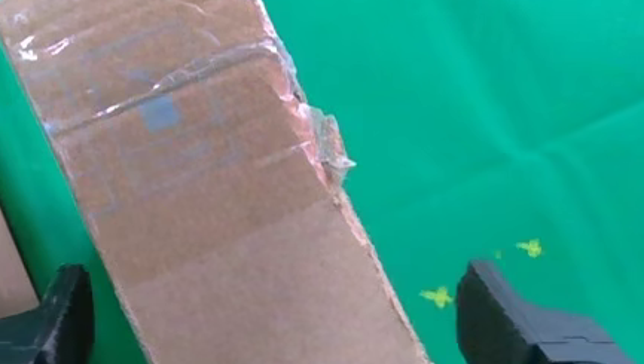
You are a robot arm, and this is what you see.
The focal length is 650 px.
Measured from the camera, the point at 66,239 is 0.343 m away.
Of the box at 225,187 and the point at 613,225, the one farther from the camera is the point at 613,225.
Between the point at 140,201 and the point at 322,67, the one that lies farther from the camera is the point at 322,67.
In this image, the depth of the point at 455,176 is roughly 0.393 m.
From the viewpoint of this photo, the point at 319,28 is 0.399 m away.
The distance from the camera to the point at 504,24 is 0.411 m.
